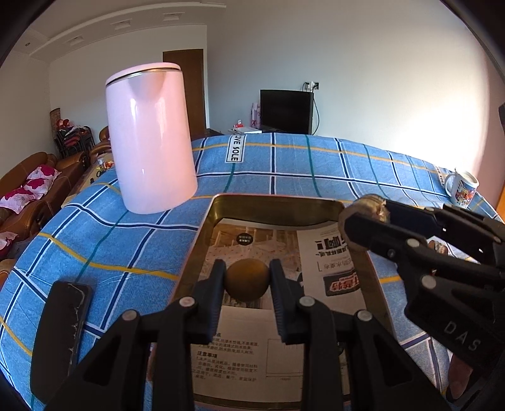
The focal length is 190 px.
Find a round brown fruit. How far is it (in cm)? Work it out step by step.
Position in the image: (248, 277)
Edge pixels: (246, 258), (246, 302)
Span in the image = 302 − 258 = 44 px
Real span ≈ 2.6 cm
Depth = focal length × real span / span in the image = 190 × 2.6 / 44 = 11.2 cm
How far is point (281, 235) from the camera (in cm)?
22.5
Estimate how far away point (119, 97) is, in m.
0.170
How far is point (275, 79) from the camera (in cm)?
177.0
